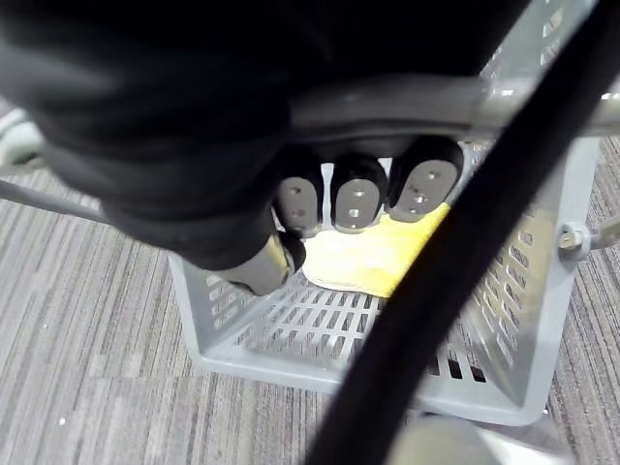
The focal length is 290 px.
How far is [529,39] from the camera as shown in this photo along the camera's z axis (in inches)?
6.99

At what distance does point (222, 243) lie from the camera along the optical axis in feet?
0.236

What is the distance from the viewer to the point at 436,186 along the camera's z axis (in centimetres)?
8.5

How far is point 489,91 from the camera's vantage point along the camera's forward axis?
6.0cm

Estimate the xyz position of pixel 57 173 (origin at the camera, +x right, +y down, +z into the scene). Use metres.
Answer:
(-0.050, -0.014, 0.059)

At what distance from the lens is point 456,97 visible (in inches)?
2.41

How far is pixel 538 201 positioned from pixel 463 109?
0.113 meters

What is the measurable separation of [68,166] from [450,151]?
0.277 feet

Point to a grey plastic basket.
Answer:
(543,282)

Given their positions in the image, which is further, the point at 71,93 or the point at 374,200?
the point at 374,200

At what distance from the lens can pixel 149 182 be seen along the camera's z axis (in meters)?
0.056

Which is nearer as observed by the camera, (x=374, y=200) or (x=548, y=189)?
(x=374, y=200)

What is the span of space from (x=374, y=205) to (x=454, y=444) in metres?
0.182

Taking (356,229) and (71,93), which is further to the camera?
(356,229)

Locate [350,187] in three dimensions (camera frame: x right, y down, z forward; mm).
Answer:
(14, -16, 84)

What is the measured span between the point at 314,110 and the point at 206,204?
3.1cm

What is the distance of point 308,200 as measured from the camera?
0.294 feet

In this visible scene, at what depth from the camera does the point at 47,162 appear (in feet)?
0.186
